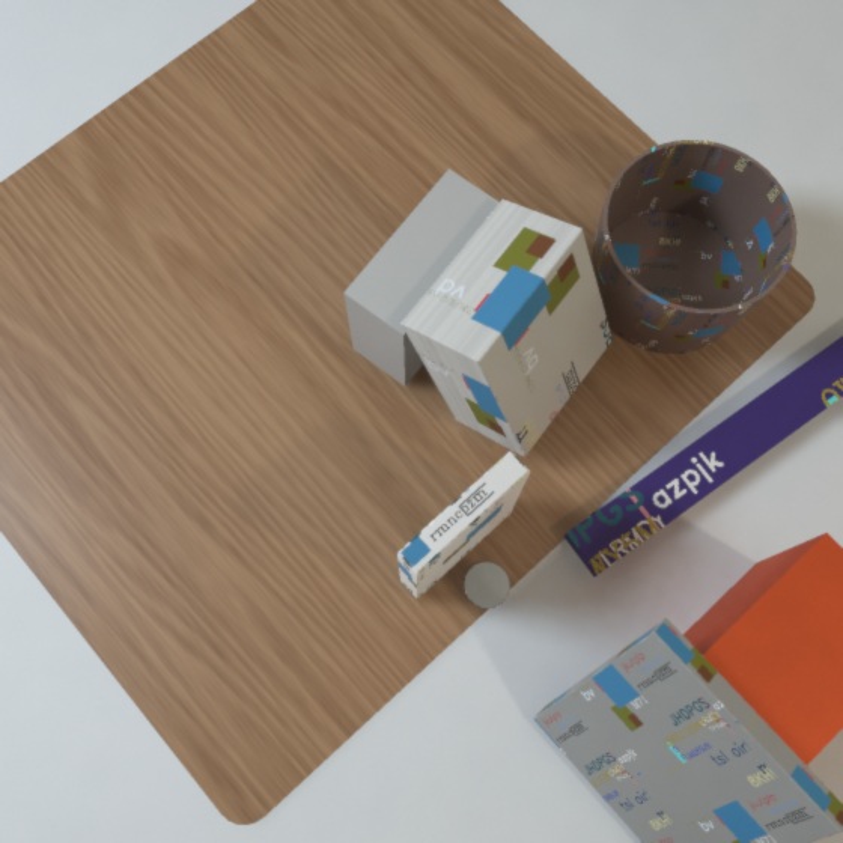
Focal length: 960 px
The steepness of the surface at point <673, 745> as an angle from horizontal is 61 deg.
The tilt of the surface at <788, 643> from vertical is 90 deg.
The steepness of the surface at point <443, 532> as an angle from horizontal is 0 deg.
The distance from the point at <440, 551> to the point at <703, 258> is 214 millimeters.
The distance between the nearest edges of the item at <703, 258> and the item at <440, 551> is 94 millimeters.
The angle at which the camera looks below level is 73 deg.
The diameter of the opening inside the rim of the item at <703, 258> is 78 millimeters.
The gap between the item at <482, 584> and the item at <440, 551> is 6 millimeters.
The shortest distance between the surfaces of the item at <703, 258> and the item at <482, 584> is 122 millimeters.
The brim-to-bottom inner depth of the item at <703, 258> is 54 millimeters.
